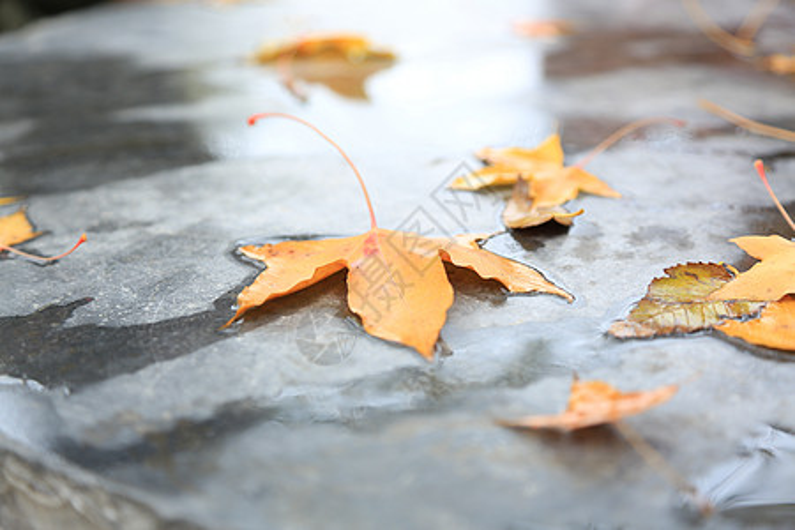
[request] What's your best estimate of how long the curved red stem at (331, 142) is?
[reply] About 4.5 cm
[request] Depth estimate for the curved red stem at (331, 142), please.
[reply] About 28.2 cm
